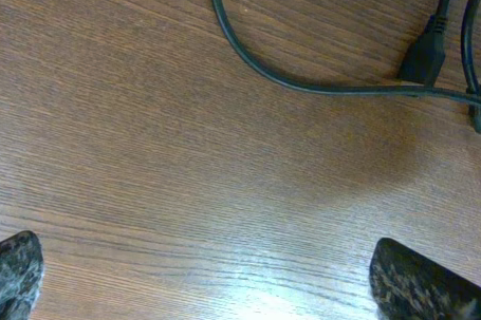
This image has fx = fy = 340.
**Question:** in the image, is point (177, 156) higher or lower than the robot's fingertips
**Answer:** Higher.

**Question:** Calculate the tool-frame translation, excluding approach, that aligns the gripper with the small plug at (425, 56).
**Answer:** Right 13.5 cm, then up 2.0 cm.

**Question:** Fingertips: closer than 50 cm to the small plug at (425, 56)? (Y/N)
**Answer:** Y.

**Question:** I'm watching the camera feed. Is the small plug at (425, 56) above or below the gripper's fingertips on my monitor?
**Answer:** Above.

